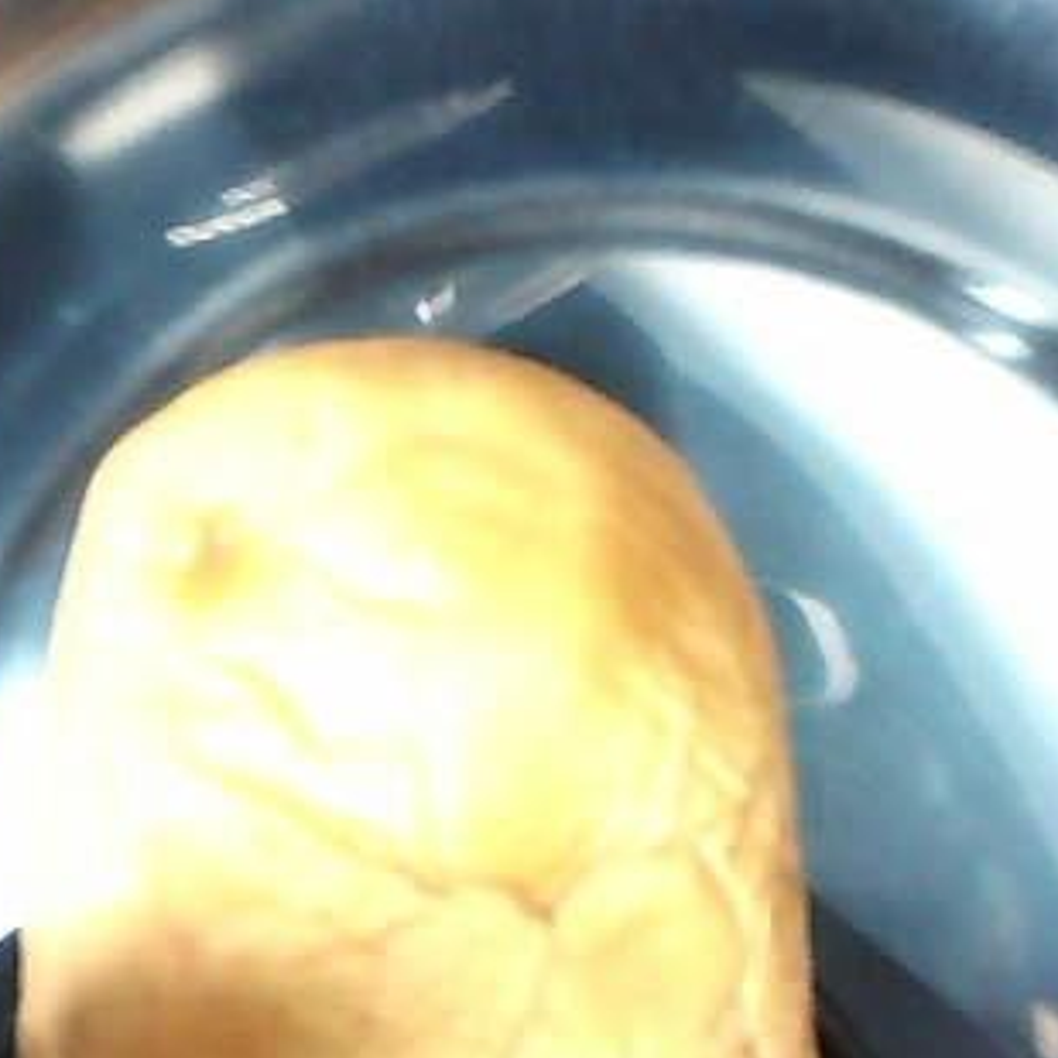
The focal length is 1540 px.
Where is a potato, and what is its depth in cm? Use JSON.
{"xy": [405, 891], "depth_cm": 8.9}
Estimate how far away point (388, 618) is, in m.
0.10
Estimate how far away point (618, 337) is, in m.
0.15
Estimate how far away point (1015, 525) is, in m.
0.14
